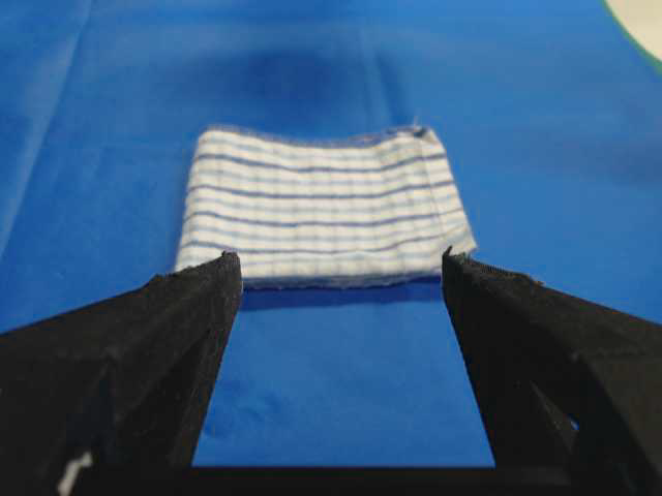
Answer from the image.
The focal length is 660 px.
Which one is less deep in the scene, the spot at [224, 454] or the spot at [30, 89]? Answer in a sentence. In the comparison between the spot at [224, 454] and the spot at [30, 89], the closer to the camera is the spot at [224, 454].
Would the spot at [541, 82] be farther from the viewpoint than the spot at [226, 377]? Yep
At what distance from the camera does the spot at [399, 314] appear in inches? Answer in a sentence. The depth of the spot at [399, 314] is 15.7 inches.
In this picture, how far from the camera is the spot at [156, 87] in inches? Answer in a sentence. In this image, the depth of the spot at [156, 87] is roughly 21.9 inches.
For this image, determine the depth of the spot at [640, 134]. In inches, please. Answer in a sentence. From the look of it, the spot at [640, 134] is 20.5 inches from the camera.
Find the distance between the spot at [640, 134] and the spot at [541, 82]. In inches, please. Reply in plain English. Straight-line distance, the spot at [640, 134] to the spot at [541, 82]: 3.8 inches.
